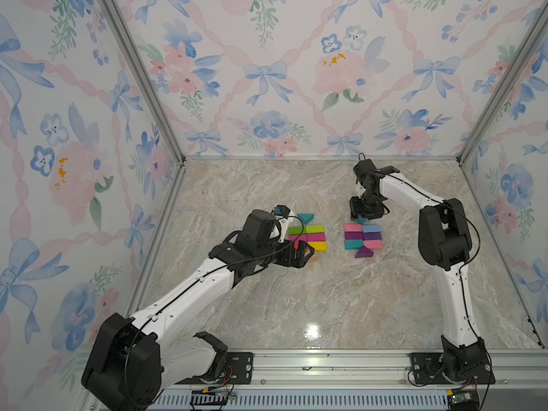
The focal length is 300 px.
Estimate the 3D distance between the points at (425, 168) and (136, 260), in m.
1.114
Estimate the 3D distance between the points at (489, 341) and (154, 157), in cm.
121.2
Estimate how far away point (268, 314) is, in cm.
84.7
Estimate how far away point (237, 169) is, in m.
1.199
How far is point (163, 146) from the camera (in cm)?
116.5
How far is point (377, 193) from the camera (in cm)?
81.3
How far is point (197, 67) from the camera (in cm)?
96.5
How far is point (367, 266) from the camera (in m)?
0.938
